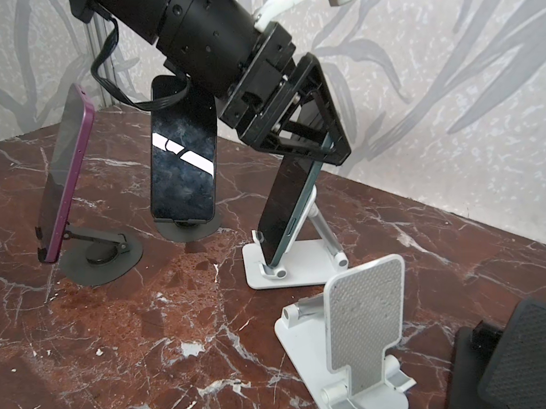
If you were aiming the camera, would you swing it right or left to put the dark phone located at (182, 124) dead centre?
left
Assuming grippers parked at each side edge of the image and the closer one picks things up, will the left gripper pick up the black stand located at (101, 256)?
yes
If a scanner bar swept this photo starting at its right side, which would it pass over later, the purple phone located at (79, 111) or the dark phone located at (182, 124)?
the purple phone
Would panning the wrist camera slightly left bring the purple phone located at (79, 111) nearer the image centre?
yes
